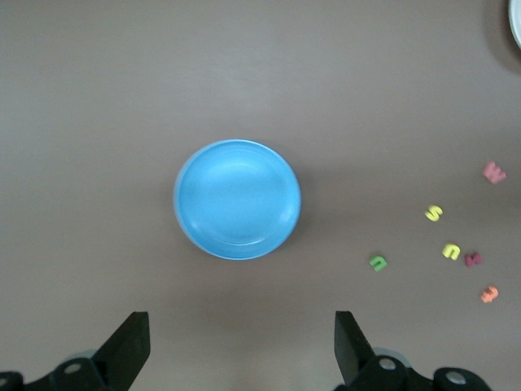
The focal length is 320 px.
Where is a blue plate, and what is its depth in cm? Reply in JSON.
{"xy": [238, 191], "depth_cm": 51.7}
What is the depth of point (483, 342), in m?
0.601
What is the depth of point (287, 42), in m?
0.470
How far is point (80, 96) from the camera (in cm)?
48.1
